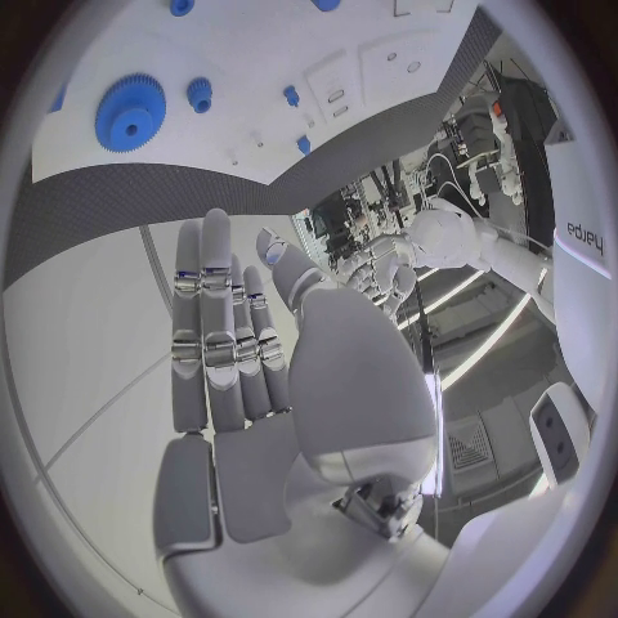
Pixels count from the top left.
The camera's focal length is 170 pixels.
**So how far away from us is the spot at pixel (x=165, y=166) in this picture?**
136 millimetres

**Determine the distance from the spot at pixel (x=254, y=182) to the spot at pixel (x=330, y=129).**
165 millimetres

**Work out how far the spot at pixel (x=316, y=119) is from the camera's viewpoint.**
194 millimetres

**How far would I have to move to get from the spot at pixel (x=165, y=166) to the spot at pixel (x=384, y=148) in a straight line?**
507 millimetres

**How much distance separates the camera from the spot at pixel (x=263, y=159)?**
240 millimetres

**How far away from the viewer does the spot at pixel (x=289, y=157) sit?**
271 millimetres

